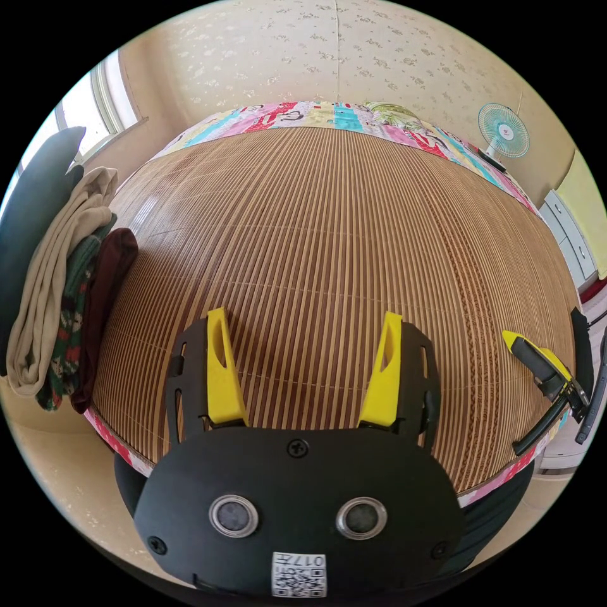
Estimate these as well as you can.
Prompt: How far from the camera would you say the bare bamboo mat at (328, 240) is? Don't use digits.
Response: nine inches

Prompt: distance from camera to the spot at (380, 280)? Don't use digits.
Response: eight inches

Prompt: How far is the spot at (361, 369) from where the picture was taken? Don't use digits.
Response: six inches

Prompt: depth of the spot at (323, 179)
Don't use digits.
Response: eleven inches

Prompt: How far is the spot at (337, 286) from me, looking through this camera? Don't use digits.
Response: eight inches

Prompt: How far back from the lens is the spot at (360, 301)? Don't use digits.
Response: seven inches

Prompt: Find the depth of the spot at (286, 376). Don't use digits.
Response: six inches

